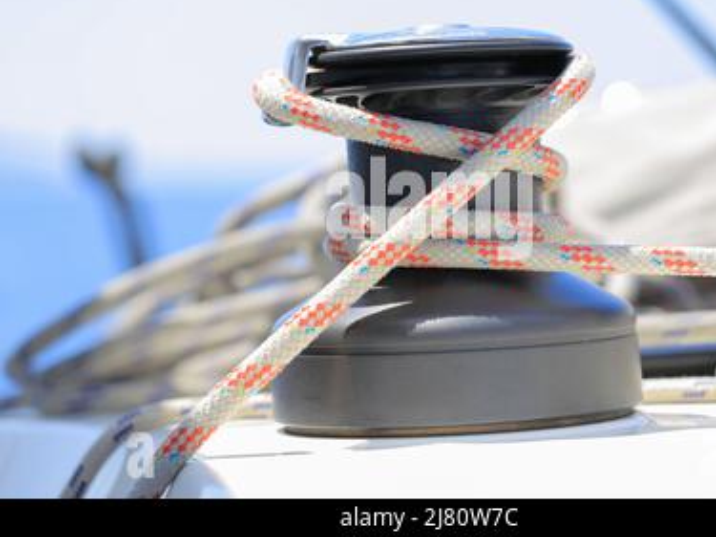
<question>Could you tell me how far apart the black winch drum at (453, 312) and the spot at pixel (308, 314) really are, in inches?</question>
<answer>2.4 inches</answer>
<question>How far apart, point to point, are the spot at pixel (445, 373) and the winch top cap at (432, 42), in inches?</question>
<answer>5.3 inches</answer>
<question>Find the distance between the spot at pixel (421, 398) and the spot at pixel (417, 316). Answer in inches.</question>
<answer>1.3 inches</answer>
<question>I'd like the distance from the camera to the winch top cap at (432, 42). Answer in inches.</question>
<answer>33.0 inches</answer>
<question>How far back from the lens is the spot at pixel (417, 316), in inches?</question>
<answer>32.9 inches</answer>
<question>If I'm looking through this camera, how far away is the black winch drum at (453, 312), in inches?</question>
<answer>32.9 inches</answer>
